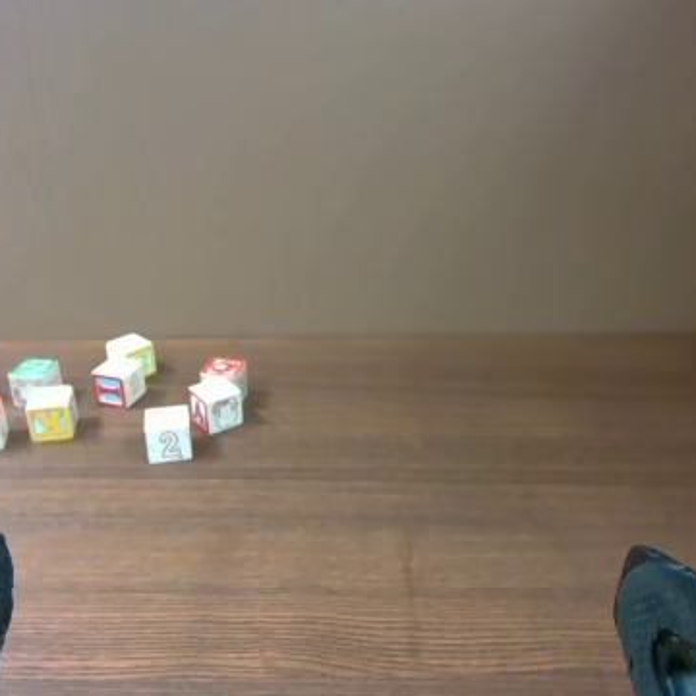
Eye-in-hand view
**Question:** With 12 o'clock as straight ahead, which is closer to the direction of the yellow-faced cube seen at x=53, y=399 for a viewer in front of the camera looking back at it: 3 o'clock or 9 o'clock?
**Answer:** 3 o'clock

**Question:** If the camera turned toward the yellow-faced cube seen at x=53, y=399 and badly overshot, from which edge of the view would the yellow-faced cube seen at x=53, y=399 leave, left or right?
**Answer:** right

